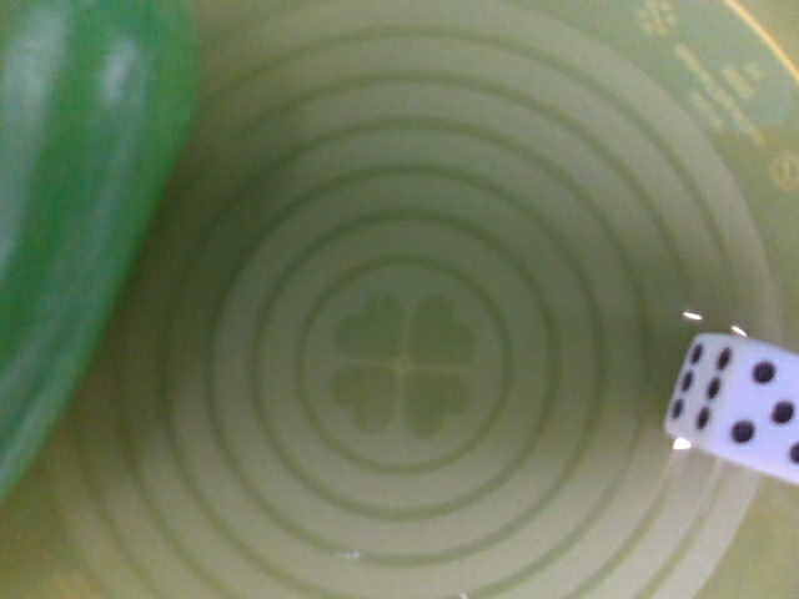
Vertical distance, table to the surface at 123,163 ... 17 millimetres
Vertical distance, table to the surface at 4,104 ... 21 millimetres
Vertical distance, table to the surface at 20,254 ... 19 millimetres
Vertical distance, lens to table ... 116 millimetres
